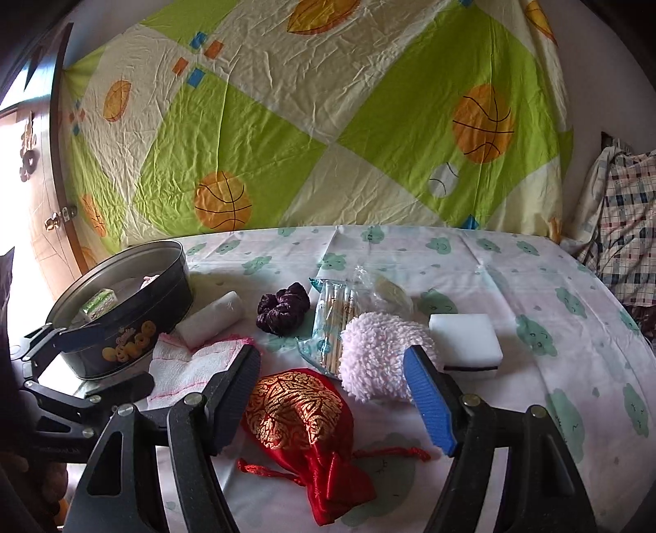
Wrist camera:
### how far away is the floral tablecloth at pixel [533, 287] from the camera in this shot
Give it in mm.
260 mm

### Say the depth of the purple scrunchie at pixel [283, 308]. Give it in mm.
236 mm

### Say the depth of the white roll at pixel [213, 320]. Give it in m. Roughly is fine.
0.24 m

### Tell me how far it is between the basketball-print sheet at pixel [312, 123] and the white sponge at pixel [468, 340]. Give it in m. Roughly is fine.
0.41 m

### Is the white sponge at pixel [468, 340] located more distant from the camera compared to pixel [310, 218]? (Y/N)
N

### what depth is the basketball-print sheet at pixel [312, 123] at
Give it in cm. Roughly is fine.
38 cm

